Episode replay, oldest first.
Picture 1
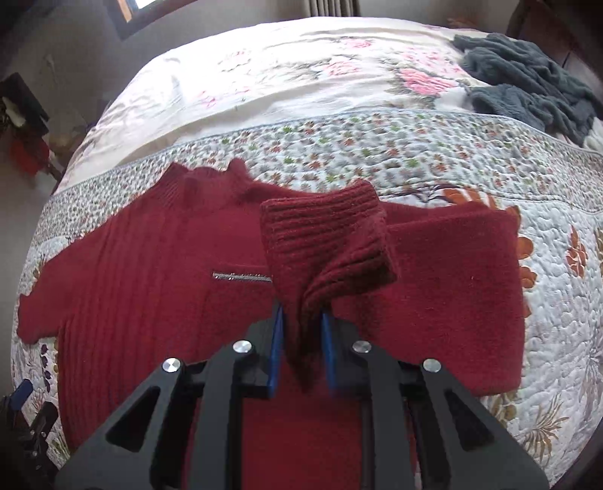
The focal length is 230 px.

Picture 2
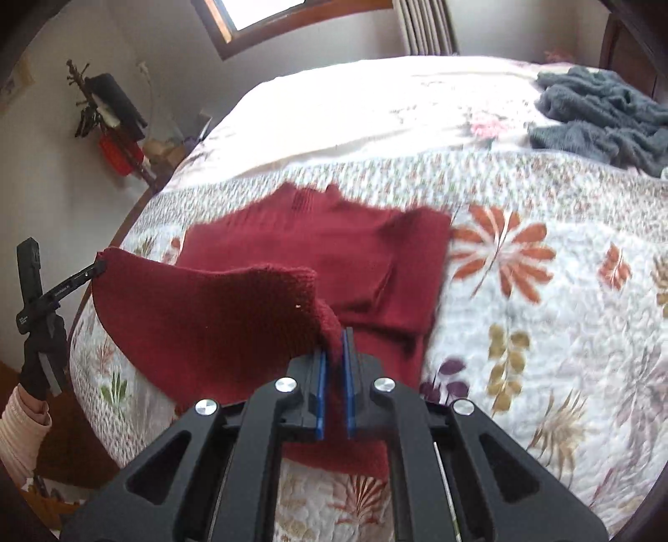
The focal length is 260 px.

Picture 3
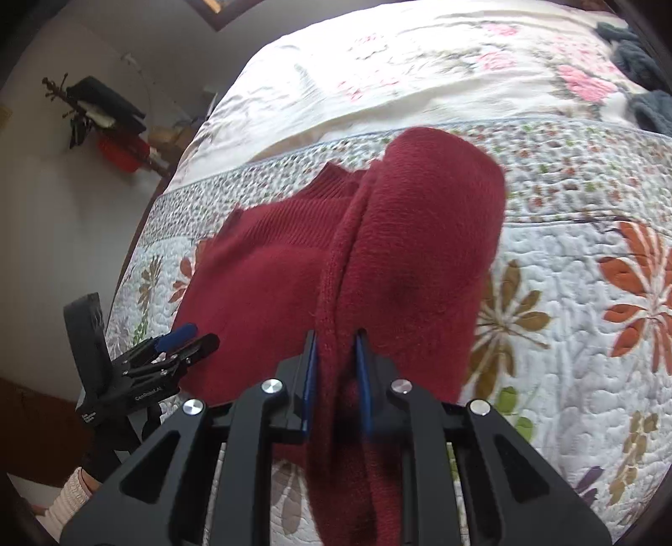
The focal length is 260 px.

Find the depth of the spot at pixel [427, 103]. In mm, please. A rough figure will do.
314 millimetres, roughly.
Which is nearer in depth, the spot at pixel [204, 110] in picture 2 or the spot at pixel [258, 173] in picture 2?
That would be the spot at pixel [258, 173] in picture 2.
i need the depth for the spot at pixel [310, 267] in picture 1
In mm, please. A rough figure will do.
The depth is 111 millimetres.
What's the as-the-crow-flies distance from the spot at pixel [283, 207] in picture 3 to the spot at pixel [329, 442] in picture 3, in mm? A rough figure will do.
Approximately 289 millimetres.
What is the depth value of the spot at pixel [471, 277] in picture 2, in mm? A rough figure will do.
It's about 269 millimetres away.
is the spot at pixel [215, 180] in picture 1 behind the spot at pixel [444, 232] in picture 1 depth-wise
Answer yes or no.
Yes
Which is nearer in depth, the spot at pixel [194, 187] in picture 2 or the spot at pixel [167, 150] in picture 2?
The spot at pixel [194, 187] in picture 2 sits closer.
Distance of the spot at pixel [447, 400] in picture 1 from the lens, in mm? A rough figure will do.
Around 52 millimetres.
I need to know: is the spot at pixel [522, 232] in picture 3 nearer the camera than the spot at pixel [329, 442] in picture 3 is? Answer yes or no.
No
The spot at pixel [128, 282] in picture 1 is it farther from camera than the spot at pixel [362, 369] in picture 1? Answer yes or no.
Yes
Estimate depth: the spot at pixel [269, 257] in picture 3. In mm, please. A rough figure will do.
I'd estimate 296 millimetres.
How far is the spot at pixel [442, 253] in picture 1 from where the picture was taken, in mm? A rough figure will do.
Depth: 166 millimetres.
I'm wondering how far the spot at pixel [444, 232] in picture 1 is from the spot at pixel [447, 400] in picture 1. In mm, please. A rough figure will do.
Approximately 152 millimetres.
